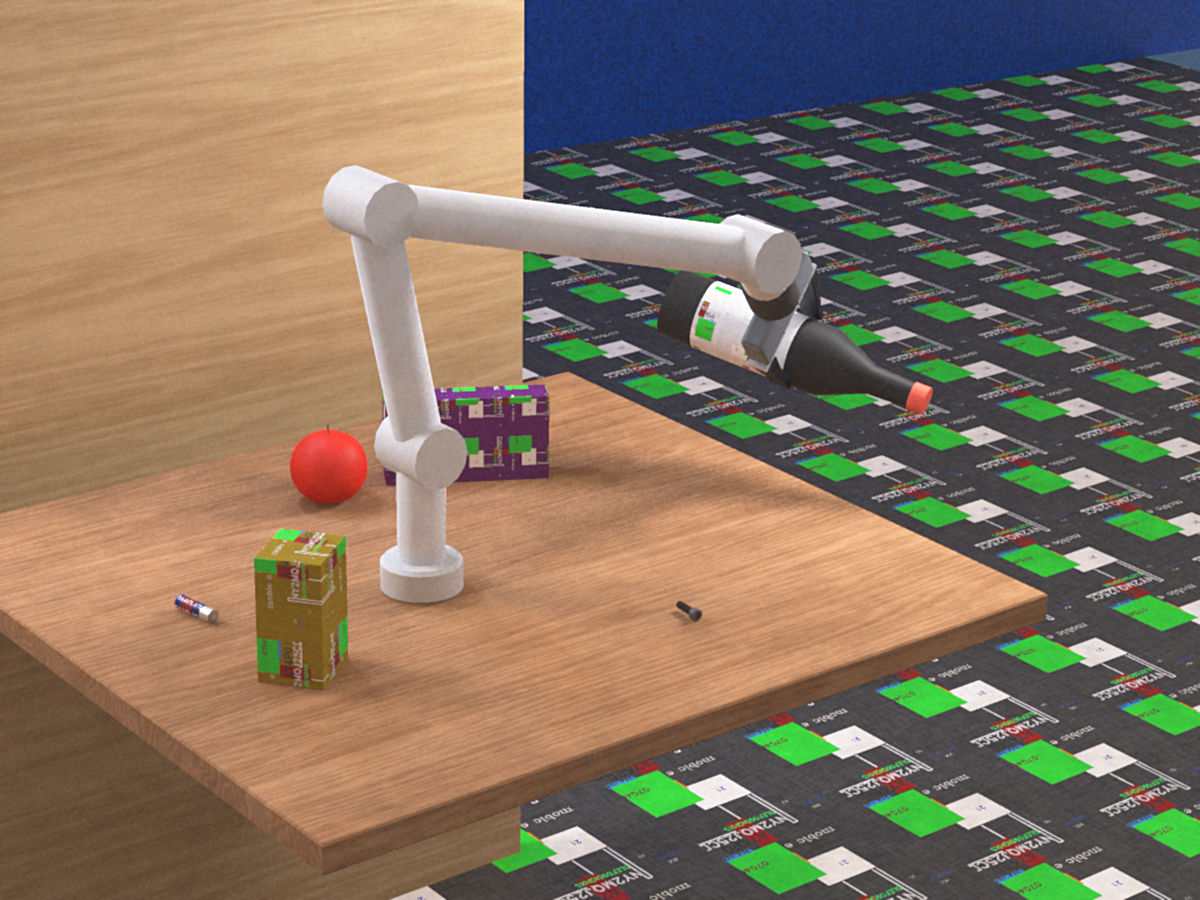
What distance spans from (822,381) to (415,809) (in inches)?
32.56

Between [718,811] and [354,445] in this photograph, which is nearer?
[354,445]

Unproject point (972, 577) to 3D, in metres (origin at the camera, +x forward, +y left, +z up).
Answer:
(2.886, -0.373, -0.128)

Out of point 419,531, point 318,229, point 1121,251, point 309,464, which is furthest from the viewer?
point 1121,251

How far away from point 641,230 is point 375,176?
0.871ft

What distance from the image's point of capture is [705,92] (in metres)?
7.100

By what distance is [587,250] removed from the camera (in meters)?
2.725

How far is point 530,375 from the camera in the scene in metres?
5.450

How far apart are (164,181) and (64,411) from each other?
0.273m

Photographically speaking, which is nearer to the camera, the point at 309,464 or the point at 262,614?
the point at 262,614

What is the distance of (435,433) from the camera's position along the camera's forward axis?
2749 mm

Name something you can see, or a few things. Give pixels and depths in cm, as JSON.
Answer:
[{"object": "battery", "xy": [196, 609], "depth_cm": 276.4}, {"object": "box", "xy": [301, 608], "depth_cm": 260.6}]

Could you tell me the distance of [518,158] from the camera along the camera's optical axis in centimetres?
342.1

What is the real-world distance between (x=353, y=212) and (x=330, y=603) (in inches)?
14.05

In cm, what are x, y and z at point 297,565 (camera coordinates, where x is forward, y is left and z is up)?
(259.1, 27.2, -10.4)

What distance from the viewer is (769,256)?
9.095 feet

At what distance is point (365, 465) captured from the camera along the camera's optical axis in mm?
3026

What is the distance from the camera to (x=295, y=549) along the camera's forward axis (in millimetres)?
2617
